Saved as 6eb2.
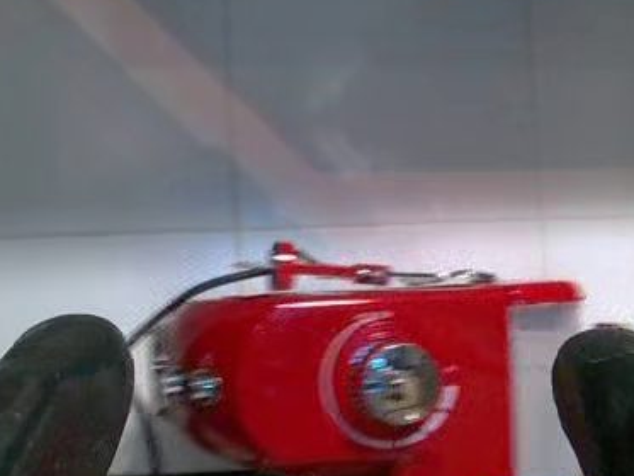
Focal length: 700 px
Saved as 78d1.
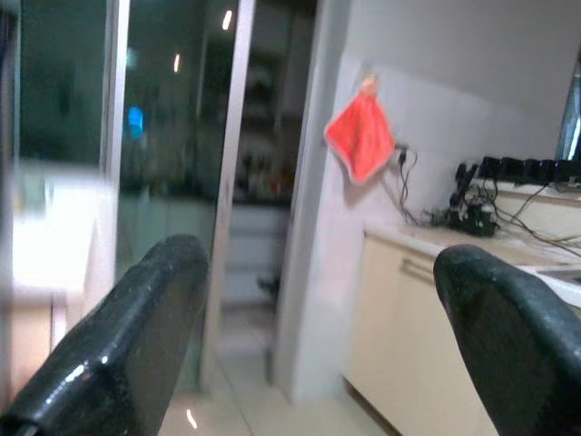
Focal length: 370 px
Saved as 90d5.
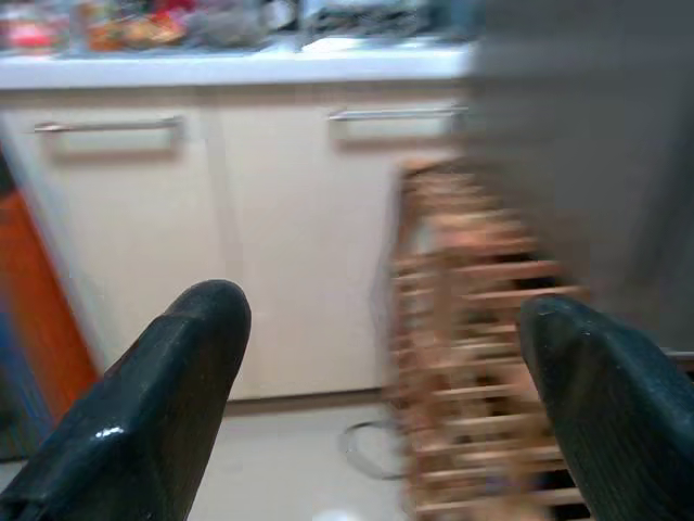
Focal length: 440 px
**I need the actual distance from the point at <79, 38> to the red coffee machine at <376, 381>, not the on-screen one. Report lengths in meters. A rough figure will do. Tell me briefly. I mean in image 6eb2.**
That's roughly 0.37 m.

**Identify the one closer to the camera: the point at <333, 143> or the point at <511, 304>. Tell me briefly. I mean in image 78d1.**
That would be the point at <511, 304>.

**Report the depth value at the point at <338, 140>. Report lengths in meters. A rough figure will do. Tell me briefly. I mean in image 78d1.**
It's roughly 1.21 m from the lens.

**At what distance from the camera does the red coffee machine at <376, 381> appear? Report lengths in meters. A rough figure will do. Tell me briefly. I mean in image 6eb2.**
Looks like 0.37 m.

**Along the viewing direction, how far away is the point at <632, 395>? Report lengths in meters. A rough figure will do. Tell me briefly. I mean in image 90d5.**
About 0.07 m from the camera.

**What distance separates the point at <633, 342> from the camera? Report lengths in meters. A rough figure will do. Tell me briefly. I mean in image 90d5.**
Its depth is about 0.07 m.

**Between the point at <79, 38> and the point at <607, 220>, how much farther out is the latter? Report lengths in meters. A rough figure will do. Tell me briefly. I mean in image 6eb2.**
Just about 0.11 m.

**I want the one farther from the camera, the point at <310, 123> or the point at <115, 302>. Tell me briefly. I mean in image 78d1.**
It would be the point at <310, 123>.

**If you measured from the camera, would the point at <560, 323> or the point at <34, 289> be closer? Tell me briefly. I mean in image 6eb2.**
The point at <560, 323> is closer to the camera.

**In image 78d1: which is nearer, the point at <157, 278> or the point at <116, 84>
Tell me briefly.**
The point at <157, 278> is closest.

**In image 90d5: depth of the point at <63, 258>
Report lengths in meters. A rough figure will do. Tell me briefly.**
The camera is 0.79 m from the point at <63, 258>.

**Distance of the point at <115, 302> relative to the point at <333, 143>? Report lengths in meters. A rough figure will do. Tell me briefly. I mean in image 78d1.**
Around 1.18 m, point to point.

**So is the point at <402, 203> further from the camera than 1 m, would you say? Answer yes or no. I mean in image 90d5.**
no

